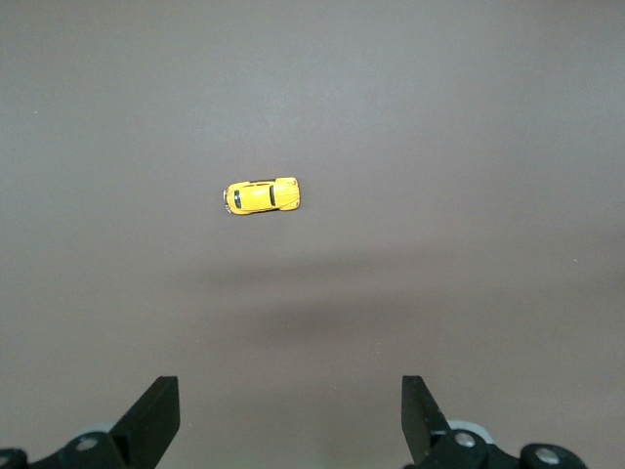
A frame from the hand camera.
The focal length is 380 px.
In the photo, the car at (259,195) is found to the left of the gripper.
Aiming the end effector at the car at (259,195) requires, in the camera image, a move up.
